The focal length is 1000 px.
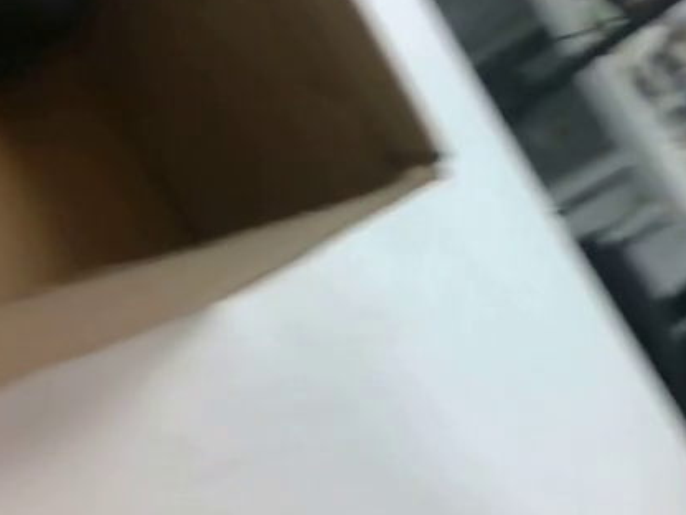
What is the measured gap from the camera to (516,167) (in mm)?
775

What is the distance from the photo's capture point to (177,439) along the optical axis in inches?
14.82

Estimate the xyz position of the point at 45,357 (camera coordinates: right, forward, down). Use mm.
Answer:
(-89, 309, 30)

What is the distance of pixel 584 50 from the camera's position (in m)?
1.00

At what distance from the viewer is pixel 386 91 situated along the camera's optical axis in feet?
1.20

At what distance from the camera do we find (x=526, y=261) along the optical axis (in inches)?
27.73

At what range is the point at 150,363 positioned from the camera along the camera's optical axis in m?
0.39

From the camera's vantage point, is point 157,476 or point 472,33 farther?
point 472,33

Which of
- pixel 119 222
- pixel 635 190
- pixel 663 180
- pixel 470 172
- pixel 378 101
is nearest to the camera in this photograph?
pixel 378 101

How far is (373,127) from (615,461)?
0.38 m

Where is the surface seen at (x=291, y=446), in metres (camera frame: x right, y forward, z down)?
(-0.022, 0.421, 0.080)

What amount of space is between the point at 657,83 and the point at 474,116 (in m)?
0.67

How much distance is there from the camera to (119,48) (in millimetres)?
421

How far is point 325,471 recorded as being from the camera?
1.409ft

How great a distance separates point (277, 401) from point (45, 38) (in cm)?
17.0

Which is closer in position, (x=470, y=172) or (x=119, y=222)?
(x=119, y=222)

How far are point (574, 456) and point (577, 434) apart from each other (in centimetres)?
2.3

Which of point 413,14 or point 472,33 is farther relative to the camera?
point 472,33

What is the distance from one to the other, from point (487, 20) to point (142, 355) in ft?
3.72

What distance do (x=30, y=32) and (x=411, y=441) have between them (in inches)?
10.01

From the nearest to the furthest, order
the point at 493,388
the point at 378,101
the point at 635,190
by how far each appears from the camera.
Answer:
the point at 378,101
the point at 493,388
the point at 635,190

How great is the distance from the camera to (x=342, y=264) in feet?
1.71

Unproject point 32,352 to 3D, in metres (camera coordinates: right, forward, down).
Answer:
(-0.084, 0.277, 0.026)
